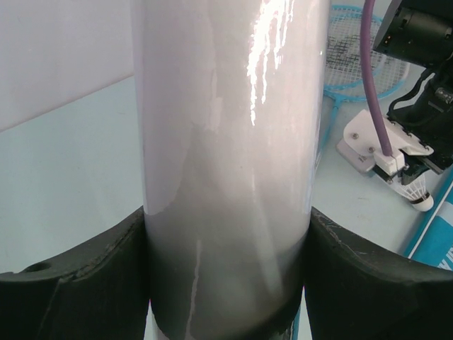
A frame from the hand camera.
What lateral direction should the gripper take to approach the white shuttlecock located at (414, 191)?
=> right
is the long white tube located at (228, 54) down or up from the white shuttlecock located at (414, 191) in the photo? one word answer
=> up
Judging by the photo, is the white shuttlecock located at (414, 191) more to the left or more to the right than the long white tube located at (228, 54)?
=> right
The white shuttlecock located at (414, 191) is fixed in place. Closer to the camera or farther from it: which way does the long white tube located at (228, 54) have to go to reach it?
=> farther
